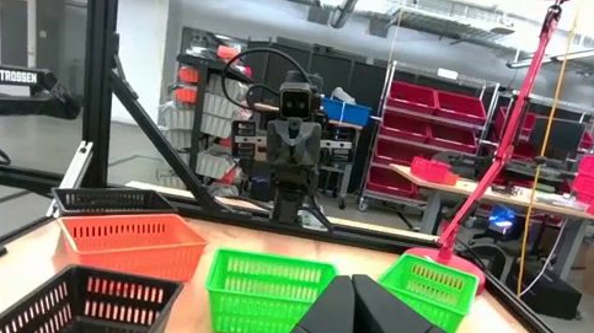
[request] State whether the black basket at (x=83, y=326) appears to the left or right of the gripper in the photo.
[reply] Left
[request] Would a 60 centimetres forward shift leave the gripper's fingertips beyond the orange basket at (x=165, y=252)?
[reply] Yes
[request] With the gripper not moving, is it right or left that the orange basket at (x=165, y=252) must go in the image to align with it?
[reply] Right
